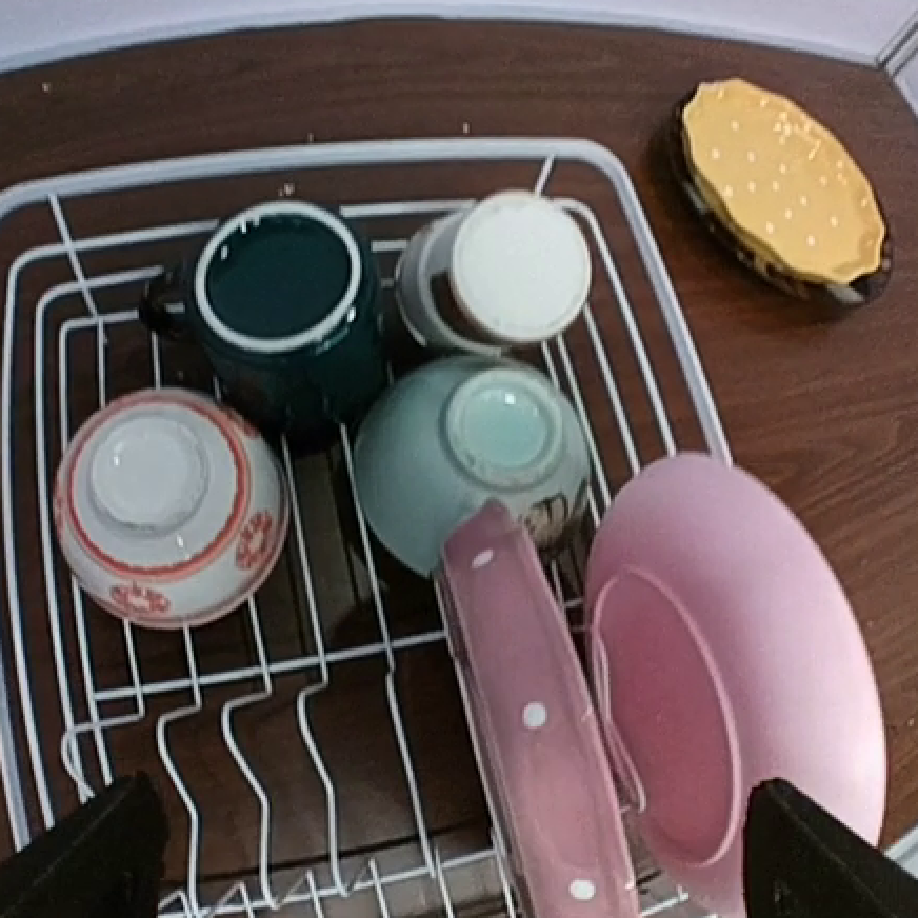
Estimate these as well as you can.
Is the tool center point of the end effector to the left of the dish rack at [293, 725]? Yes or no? no
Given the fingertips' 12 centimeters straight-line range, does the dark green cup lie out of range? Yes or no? yes
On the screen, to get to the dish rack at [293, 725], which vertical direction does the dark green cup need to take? down
